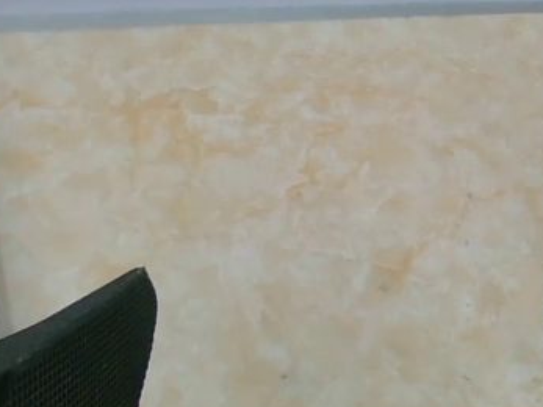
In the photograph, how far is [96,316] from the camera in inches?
4.67

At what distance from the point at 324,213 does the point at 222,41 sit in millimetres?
178

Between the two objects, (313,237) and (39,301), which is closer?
(39,301)

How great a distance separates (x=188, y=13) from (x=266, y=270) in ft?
0.815

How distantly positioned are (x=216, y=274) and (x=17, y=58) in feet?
0.720

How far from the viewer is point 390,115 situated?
574 mm

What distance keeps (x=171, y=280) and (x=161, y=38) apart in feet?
0.707

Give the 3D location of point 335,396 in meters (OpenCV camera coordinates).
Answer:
(0.042, 0.123, 0.430)

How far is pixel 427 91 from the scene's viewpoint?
1.967ft

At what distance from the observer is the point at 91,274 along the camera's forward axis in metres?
0.438

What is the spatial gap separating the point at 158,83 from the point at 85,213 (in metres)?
0.128

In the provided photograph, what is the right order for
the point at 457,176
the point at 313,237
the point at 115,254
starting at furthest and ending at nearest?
the point at 457,176 → the point at 313,237 → the point at 115,254

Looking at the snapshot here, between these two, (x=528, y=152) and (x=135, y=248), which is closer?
(x=135, y=248)

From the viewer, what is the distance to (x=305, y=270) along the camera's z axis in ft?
1.553

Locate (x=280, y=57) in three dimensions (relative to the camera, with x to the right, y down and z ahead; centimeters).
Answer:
(1.0, -12.5, 58.0)

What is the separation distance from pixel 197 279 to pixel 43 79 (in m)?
0.191

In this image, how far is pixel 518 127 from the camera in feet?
1.985

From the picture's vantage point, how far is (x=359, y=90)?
22.86 inches

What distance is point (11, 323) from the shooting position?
41.2 cm

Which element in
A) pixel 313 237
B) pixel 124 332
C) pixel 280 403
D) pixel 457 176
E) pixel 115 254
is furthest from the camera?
pixel 457 176

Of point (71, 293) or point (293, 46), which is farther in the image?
point (293, 46)

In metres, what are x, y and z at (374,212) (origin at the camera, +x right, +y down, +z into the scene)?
(0.080, 0.007, 0.515)

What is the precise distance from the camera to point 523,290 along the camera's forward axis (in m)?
0.507
